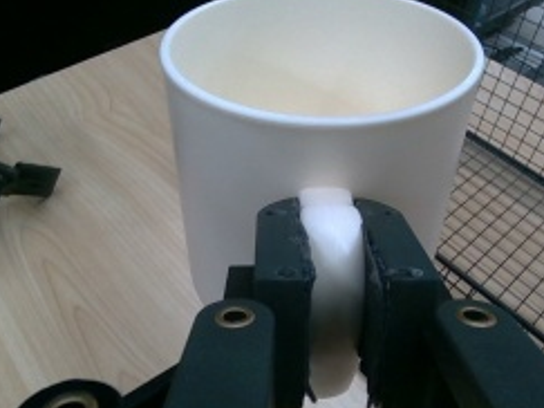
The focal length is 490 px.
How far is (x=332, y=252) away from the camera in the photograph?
0.08m

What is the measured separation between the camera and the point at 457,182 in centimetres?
39.3

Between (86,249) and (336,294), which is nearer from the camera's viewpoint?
(336,294)

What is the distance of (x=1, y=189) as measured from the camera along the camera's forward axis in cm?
32.9

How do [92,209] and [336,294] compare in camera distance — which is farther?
[92,209]

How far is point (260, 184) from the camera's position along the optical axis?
0.10m

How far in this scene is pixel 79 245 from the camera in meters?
0.36

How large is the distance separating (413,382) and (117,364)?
10.32 inches

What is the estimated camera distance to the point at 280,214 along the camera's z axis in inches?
3.53

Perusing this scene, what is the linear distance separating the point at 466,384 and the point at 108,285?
0.31 m

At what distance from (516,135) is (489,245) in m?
0.13

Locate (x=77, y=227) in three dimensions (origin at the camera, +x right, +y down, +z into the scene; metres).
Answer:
(-0.146, 0.018, 0.370)

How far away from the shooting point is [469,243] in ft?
1.15

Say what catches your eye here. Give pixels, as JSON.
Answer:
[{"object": "upright mug", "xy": [321, 110]}]

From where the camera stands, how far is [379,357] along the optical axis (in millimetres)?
75

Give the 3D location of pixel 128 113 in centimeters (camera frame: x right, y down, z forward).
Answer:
(-13.2, -8.4, 45.6)

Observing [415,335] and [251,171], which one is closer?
[415,335]
